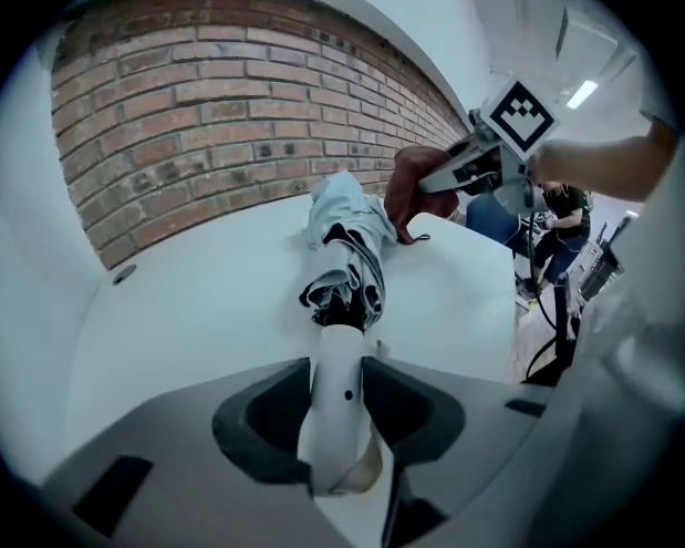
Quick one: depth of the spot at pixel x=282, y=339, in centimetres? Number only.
14.0

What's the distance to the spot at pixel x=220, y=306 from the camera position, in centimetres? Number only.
16.4

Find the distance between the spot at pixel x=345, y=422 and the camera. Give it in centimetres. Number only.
7.8

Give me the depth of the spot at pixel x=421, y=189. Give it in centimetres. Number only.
22.4

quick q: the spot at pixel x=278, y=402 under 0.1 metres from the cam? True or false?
true

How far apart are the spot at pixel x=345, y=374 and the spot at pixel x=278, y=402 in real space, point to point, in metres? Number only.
0.045

